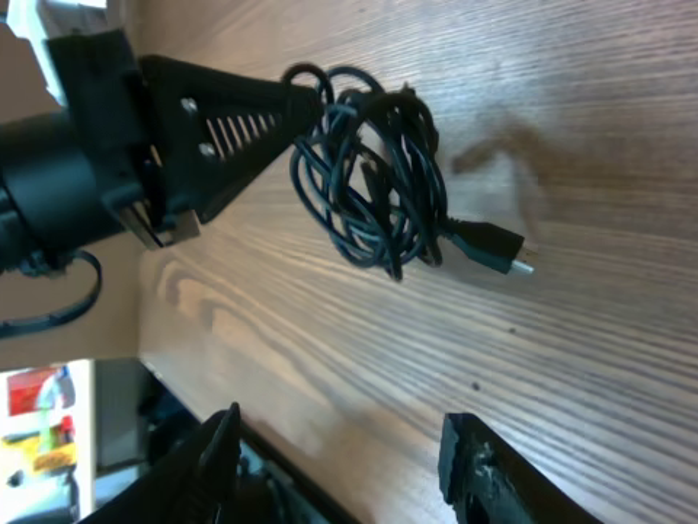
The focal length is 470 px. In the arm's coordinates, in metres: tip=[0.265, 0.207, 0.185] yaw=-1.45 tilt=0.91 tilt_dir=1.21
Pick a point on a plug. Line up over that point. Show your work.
Plug: at (492, 246)
Spot straight below the gripper: (659, 322)
Gap right in the image: about -0.067 m
Gap up in the image: about 0.034 m
Image right, in the arm's axes = (cos(yaw), sin(yaw)) = (cos(-1.45), sin(-1.45)) = (0.121, -0.993)
Image up, in the arm's axes = (-sin(yaw), cos(yaw)) = (0.993, 0.121)
Move = gap right * image right + gap up * image up = -0.067 * (0.121, -0.993) + 0.034 * (0.993, 0.121) = (0.026, 0.071) m
Target = tip + move = (0.265, 0.207) + (0.026, 0.071) = (0.291, 0.278) m
Distance to move = sqrt(0.026^2 + 0.071^2) = 0.076 m
Lined up before moving (within 0.02 m)? 0.076 >= 0.02, so no
